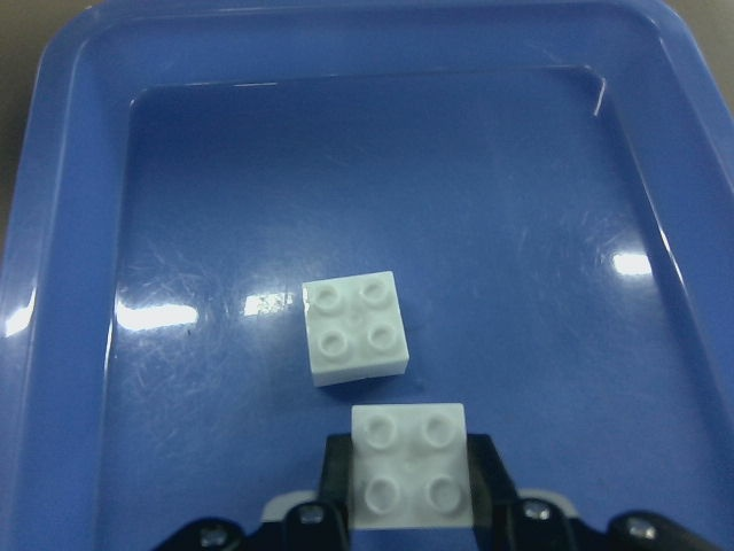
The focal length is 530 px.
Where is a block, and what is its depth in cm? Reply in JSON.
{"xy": [356, 333], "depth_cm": 17.4}
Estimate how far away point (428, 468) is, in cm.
14.2
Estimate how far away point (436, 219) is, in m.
0.215
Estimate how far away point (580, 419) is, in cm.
18.4
